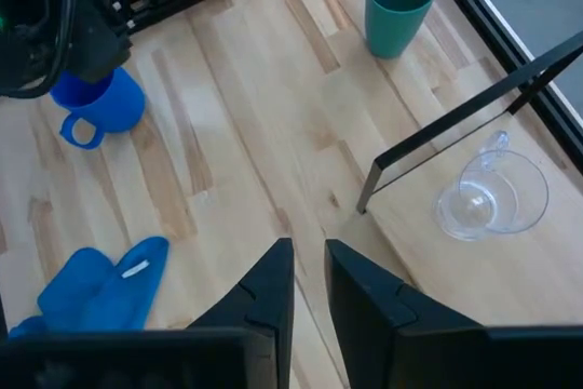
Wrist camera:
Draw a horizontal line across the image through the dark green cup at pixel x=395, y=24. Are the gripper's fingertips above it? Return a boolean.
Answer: False.
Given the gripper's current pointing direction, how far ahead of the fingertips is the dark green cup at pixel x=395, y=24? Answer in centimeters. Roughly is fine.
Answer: Roughly 35 cm ahead of the tips.
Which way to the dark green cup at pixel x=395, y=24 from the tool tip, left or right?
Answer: Should be right.
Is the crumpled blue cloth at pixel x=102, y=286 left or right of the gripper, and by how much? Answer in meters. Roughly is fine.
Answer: Looks like 0.24 m left.
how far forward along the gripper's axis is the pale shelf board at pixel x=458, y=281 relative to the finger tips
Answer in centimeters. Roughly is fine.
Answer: Close to 21 cm.
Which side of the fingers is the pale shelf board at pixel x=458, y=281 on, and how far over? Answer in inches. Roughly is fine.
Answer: Something like 7 in right.
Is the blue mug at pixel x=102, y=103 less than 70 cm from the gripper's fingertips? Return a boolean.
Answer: true
